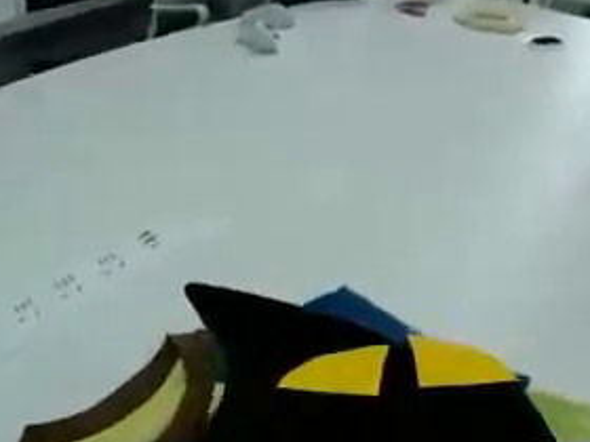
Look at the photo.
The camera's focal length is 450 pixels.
The range from the camera to point <445, 78> is 675 mm.
Point <458, 36> lies at roughly 905 mm from the camera.
In this photo, of point <34, 76> and point <397, 196>, the one closer to the camera is point <397, 196>.
A straight line from point <458, 19> to point <43, 398> would be 1174 mm long.
From the viewpoint of this photo, point <43, 398> is 241 mm away.
From the camera's viewpoint, the farther of point <458, 19> and point <378, 110> is point <458, 19>.
Between point <378, 110> and point <34, 76>, the distance is 647 mm.
